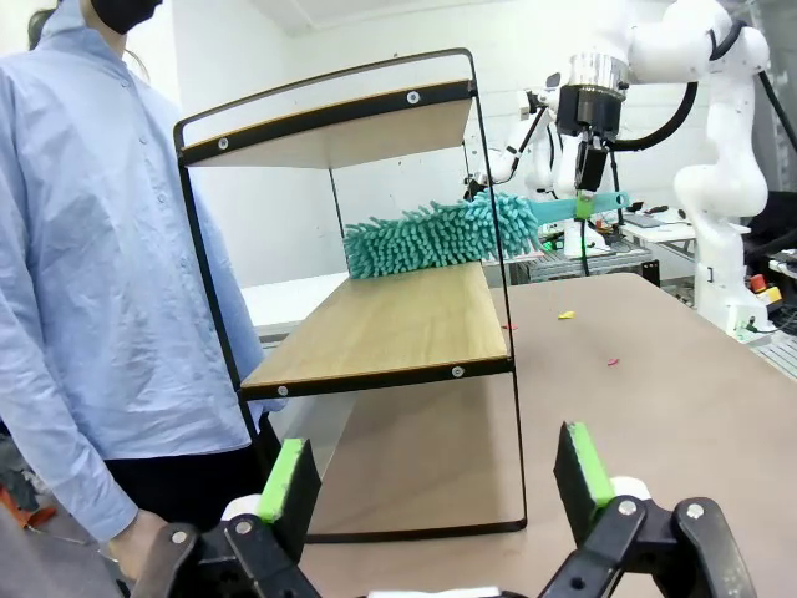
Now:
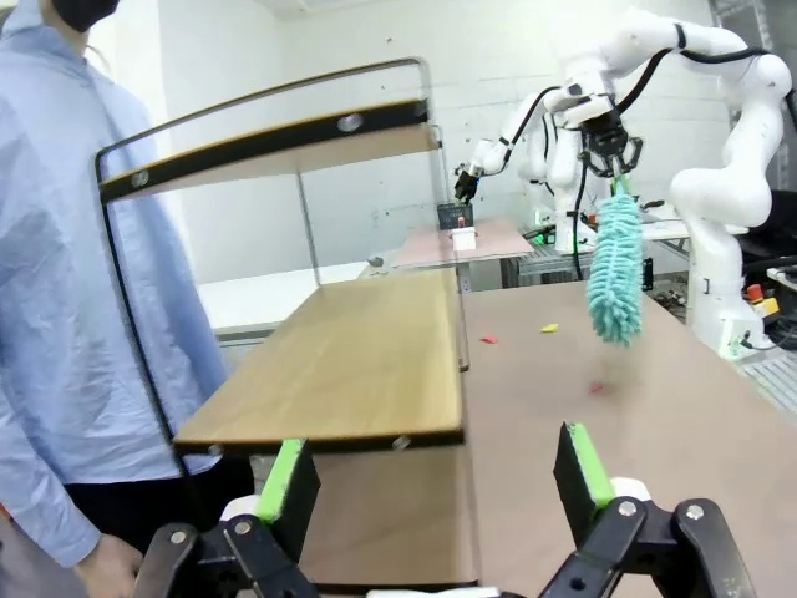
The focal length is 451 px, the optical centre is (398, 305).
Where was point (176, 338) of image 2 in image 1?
[214, 323]
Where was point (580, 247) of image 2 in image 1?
[588, 250]
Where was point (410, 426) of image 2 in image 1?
[464, 357]
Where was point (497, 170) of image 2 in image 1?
[505, 178]
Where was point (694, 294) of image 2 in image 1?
[699, 284]
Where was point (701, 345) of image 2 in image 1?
[708, 324]
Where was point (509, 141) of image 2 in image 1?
[517, 149]
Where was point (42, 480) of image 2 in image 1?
[83, 452]
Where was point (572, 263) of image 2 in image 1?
[580, 266]
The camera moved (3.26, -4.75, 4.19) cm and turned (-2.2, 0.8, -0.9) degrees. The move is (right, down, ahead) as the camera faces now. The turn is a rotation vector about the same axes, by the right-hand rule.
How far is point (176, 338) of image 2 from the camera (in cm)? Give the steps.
Same point in image 1: (214, 323)
Lens distortion: too large to triangulate
Depth ≈ 57.0 cm
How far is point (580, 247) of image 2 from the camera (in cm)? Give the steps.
Same point in image 1: (588, 250)
Lens distortion: too large to triangulate
Depth ≈ 186.0 cm
